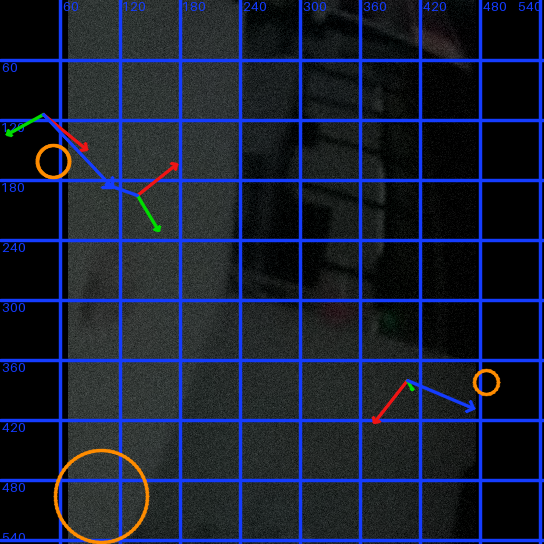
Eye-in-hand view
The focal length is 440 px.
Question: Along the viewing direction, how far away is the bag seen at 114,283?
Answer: About 1.2 ft

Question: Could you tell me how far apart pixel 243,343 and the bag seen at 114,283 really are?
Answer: About 8.2 ft

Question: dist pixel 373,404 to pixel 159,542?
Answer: About 5.2 ft

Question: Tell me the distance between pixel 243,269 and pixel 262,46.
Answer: About 5.0 ft

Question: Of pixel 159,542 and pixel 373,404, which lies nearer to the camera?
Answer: Pixel 159,542

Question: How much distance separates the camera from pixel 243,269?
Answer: About 9.8 ft

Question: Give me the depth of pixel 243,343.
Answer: About 9.3 ft

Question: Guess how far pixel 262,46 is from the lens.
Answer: About 8.7 ft

